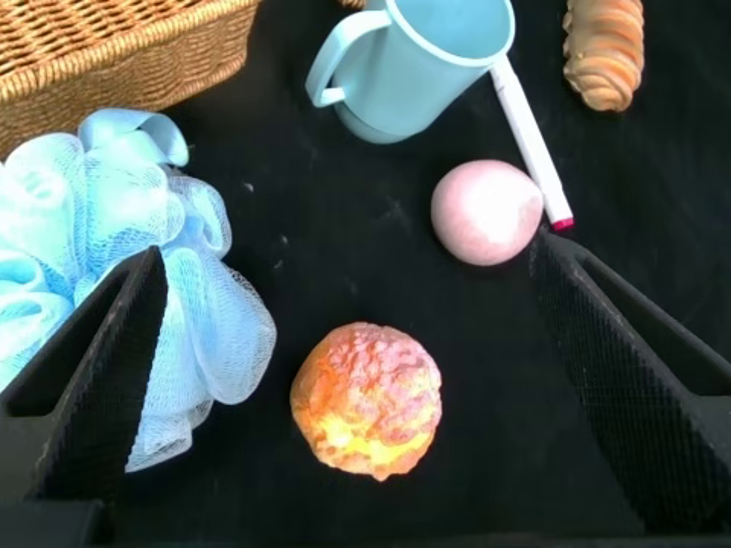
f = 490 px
Could you tell me the width of the cream puff? Tell me briefly.
=> For the cream puff, the width is 7.3 cm.
camera to the cream puff distance pls
Tell me briefly.
=> The cream puff is at a depth of 22.3 cm.
Quick one: depth of the pouf? Tell me briefly.
=> The scene depth at the pouf is 14.8 cm.
